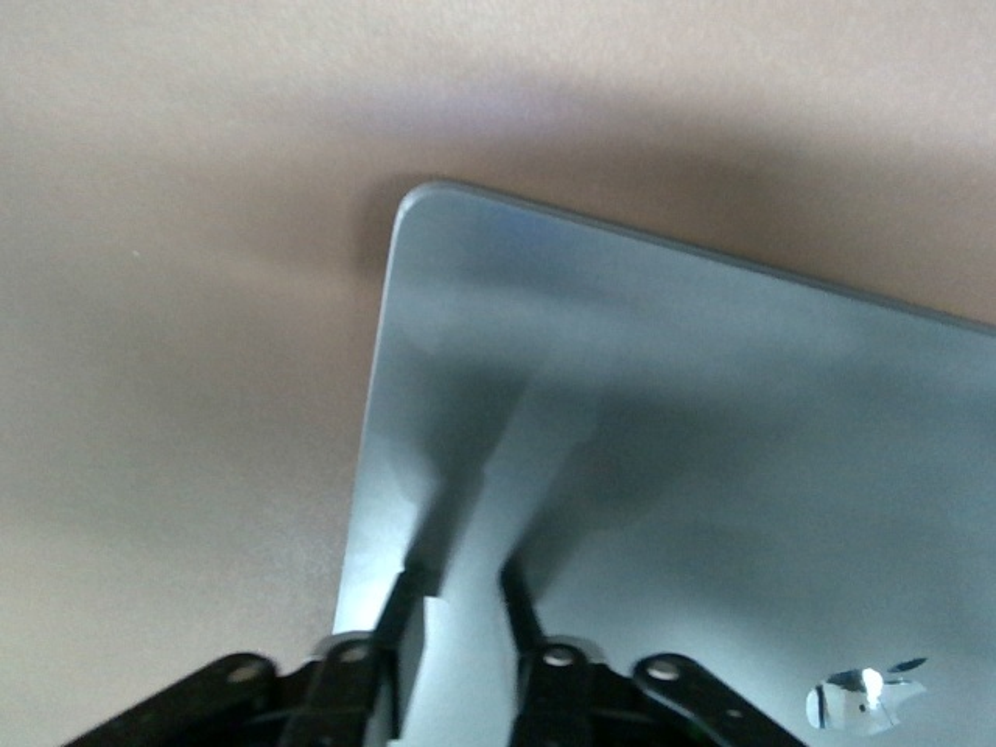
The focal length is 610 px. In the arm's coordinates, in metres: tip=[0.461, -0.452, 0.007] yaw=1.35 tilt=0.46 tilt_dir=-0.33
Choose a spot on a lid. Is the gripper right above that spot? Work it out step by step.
Lid: at (699, 434)
Going straight down, the gripper lands at: (467, 591)
Gap right in the image: about 0.057 m
Gap up in the image: about 0.053 m
Image right, in the arm's axes = (cos(yaw), sin(yaw)) = (cos(1.35), sin(1.35)) = (0.219, 0.976)
Image up, in the arm's axes = (-sin(yaw), cos(yaw)) = (-0.976, 0.219)
Move = gap right * image right + gap up * image up = 0.057 * (0.219, 0.976) + 0.053 * (-0.976, 0.219) = (-0.039, 0.067) m
New position = tip + move = (0.461, -0.452) + (-0.039, 0.067) = (0.422, -0.385) m
Distance to move = sqrt((-0.039)^2 + 0.067^2) = 0.078 m
Lined up (within 0.02 m)? 0.078 >= 0.02, so no
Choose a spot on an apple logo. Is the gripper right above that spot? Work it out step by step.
Apple logo: at (864, 696)
Going straight down, the gripper lands at: (467, 591)
Gap right in the image: about 0.120 m
Gap up in the image: about -0.042 m
Image right, in the arm's axes = (cos(yaw), sin(yaw)) = (cos(1.35), sin(1.35)) = (0.219, 0.976)
Image up, in the arm's axes = (-sin(yaw), cos(yaw)) = (-0.976, 0.219)
Move = gap right * image right + gap up * image up = 0.120 * (0.219, 0.976) + (-0.042) * (-0.976, 0.219) = (0.067, 0.108) m
New position = tip + move = (0.461, -0.452) + (0.067, 0.108) = (0.528, -0.344) m
Distance to move = sqrt(0.067^2 + 0.108^2) = 0.127 m
Lined up (within 0.02 m)? 0.127 >= 0.02, so no
